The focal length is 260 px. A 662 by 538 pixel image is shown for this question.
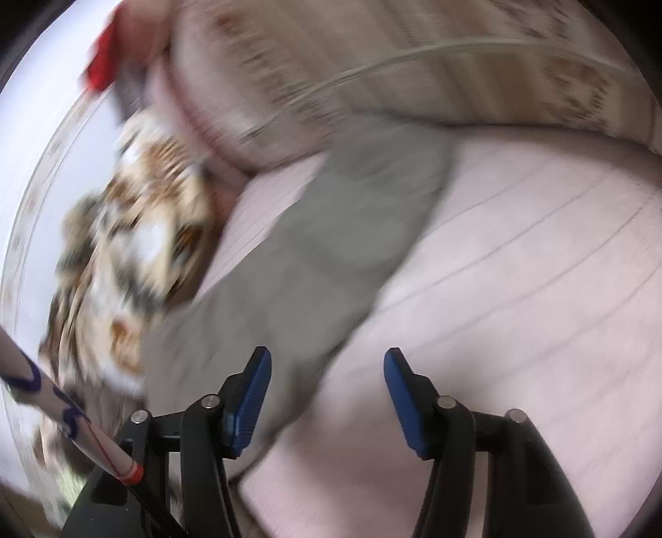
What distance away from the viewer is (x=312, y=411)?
160 mm

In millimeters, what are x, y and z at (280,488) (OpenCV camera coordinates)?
(-36, 155, 146)

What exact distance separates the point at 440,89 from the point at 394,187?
0.300ft

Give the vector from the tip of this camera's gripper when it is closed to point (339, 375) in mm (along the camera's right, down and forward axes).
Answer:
(7, 23, 29)

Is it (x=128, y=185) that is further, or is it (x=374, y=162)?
(x=128, y=185)

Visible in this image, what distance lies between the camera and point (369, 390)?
0.141 meters

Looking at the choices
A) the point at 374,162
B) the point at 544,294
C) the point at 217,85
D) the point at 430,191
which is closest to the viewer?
the point at 544,294

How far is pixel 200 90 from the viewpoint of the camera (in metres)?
0.285

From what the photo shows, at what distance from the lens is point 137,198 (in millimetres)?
362

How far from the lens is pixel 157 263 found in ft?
1.122

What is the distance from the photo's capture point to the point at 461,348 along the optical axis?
116 millimetres

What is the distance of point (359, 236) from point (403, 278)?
1.63 inches

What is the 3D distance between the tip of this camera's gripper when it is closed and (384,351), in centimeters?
3.7

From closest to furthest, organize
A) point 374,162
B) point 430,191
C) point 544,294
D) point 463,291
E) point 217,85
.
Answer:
1. point 544,294
2. point 463,291
3. point 430,191
4. point 374,162
5. point 217,85

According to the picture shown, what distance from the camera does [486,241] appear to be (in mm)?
126

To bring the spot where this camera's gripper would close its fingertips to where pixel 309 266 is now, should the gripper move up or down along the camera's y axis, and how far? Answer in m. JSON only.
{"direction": "up", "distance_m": 0.050}

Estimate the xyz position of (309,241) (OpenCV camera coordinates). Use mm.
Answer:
(-14, -34, 195)

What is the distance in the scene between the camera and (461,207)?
0.145 m

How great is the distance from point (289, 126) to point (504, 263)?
0.966 feet

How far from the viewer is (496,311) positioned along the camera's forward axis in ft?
0.362

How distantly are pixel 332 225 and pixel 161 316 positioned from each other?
35.0cm

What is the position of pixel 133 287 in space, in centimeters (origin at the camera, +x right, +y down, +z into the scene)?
(-31.9, 0.4, 32.9)

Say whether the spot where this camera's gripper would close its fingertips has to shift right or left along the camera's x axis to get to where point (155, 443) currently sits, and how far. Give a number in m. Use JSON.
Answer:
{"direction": "left", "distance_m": 0.058}

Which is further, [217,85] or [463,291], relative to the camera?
[217,85]

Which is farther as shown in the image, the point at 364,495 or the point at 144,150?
the point at 144,150

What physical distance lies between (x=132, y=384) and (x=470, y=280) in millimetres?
555

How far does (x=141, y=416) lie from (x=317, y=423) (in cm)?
11.9
